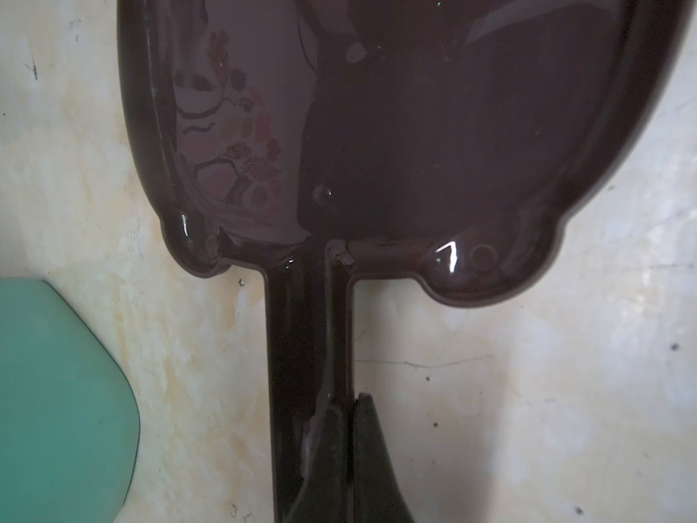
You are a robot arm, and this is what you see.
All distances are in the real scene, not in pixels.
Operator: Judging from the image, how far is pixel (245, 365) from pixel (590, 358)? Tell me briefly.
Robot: The distance of pixel (245, 365) from pixel (590, 358) is about 0.144 m.
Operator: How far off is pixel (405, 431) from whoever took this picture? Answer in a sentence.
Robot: Relative to the camera, pixel (405, 431) sits at a depth of 0.121 m.
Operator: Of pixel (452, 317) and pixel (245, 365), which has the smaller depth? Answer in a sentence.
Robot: Of the two, pixel (452, 317) and pixel (245, 365), the one nearest the camera is pixel (452, 317).
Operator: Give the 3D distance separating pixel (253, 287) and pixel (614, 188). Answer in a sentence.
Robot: The real-world distance between pixel (253, 287) and pixel (614, 188) is approximately 0.136 m.
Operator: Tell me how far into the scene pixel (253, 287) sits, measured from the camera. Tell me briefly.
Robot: The photo places pixel (253, 287) at a depth of 0.141 m.
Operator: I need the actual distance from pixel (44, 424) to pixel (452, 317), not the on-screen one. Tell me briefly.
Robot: The 3D distance between pixel (44, 424) and pixel (452, 317) comes to 0.232 m.
